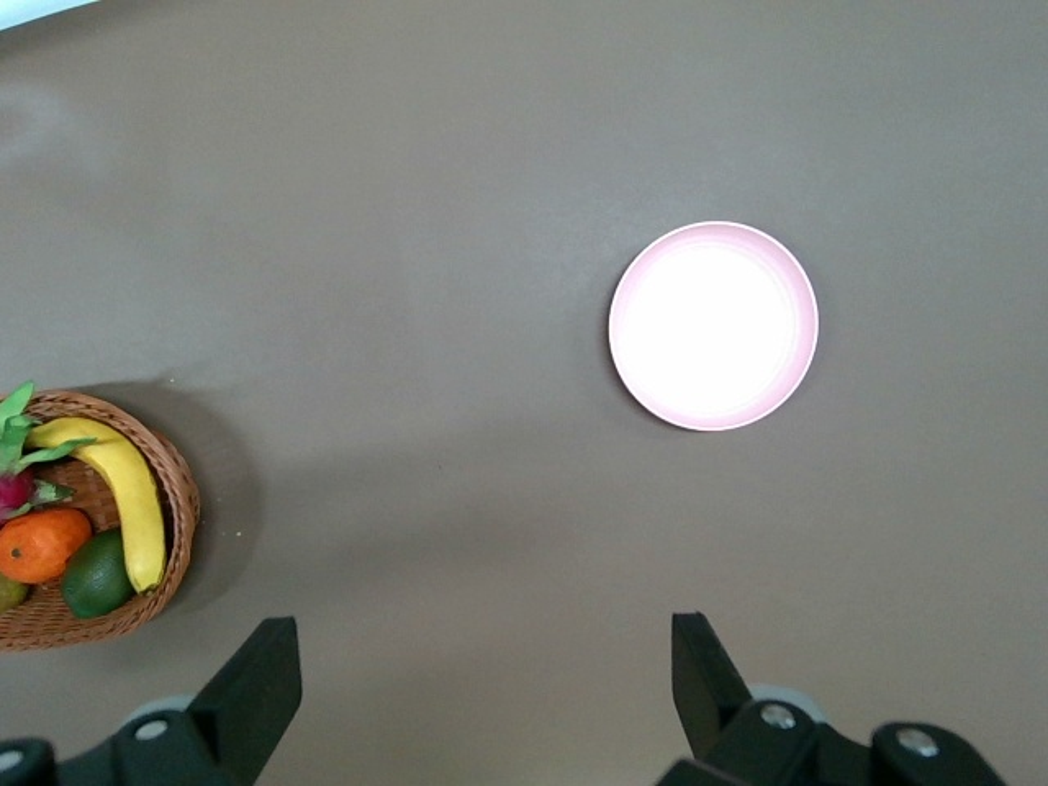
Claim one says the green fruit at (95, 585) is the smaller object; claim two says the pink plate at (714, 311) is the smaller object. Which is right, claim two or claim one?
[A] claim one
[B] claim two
A
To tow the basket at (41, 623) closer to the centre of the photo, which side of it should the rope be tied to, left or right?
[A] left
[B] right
B
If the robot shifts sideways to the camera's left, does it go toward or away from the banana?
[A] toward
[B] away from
A
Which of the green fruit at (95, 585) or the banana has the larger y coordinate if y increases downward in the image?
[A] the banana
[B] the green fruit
B
